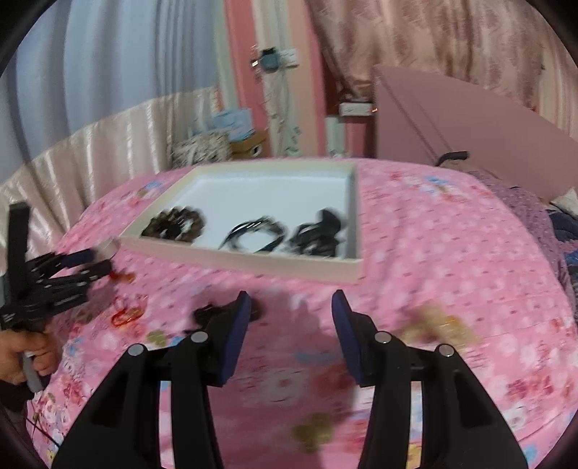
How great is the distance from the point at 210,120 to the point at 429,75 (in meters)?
1.126

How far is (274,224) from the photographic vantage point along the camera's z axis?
27.4 centimetres

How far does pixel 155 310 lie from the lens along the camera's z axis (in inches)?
7.79

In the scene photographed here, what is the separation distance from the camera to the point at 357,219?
0.252 meters

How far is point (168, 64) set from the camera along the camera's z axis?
0.538 metres

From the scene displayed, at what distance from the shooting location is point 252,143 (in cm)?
94.8

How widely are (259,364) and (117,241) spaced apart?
338 mm

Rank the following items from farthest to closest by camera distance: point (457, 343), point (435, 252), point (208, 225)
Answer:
1. point (208, 225)
2. point (435, 252)
3. point (457, 343)

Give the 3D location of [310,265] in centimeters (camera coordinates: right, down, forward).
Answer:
(1.9, 2.6, 20.1)

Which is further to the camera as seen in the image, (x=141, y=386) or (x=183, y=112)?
(x=183, y=112)

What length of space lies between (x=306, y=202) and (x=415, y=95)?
0.869m

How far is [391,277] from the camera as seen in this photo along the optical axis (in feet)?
0.666

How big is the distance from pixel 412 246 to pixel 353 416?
19.0 cm

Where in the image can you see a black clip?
[206,314]

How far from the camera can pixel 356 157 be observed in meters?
1.071

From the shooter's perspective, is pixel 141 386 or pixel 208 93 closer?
pixel 141 386

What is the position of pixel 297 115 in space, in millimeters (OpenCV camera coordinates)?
(37, -605, 994)

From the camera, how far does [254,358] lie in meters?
0.158
